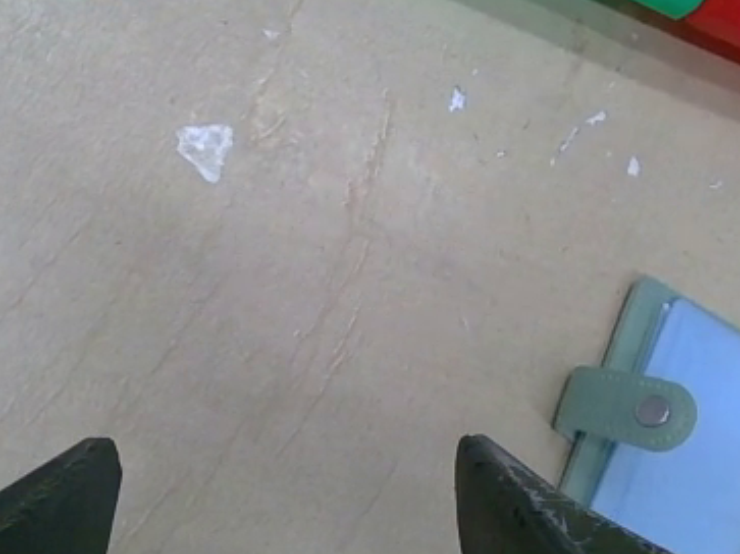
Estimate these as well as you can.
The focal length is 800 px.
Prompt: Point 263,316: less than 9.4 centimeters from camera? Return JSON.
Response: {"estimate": false}

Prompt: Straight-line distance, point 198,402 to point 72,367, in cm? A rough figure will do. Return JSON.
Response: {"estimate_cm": 4}

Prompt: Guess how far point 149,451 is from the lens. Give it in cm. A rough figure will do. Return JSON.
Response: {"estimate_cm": 22}

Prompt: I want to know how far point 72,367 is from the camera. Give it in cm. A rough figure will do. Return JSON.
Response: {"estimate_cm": 21}

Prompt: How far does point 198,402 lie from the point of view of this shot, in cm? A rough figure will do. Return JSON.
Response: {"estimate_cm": 22}

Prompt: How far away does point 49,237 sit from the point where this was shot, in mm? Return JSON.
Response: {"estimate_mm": 213}

